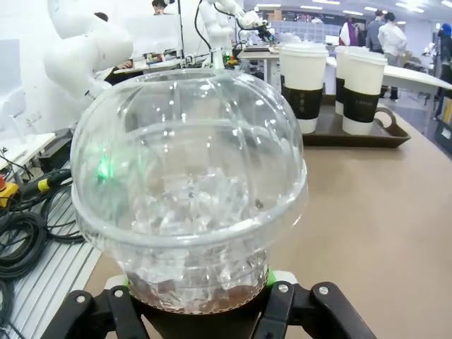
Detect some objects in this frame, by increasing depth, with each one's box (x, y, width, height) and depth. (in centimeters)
1. white paper cup: [343, 51, 44, 84], 39.0 cm
2. white paper cup: [280, 42, 48, 91], 39.6 cm
3. white paper cup: [335, 46, 34, 69], 48.6 cm
4. brown serving tray: [303, 95, 107, 53], 49.4 cm

